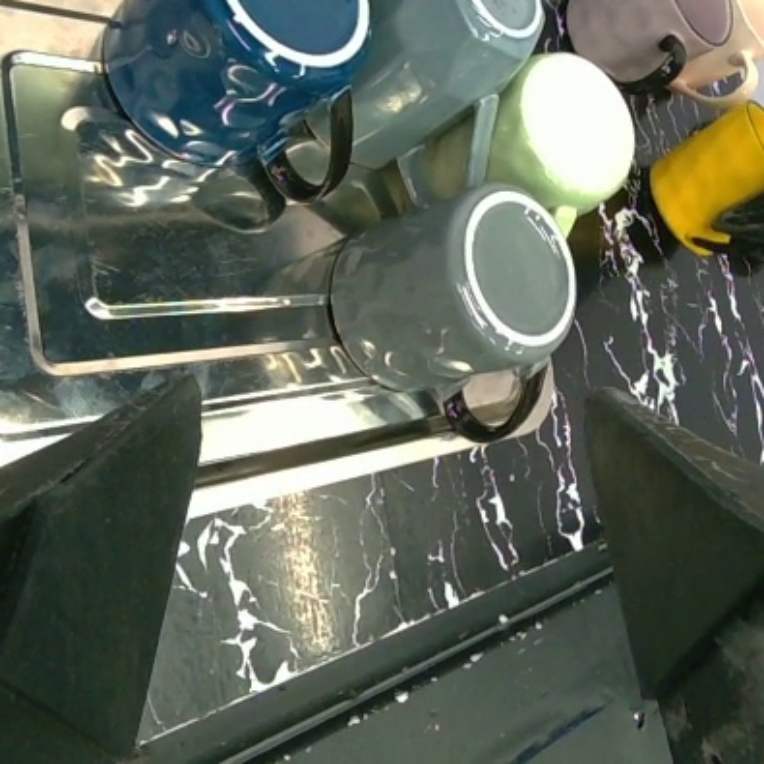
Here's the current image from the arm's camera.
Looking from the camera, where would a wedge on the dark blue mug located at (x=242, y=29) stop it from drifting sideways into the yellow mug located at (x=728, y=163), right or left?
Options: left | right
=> right
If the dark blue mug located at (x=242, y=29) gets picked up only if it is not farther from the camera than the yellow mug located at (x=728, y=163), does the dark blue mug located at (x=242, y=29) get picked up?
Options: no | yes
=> yes
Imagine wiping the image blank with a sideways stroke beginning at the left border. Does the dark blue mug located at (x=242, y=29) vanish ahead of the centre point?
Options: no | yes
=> yes
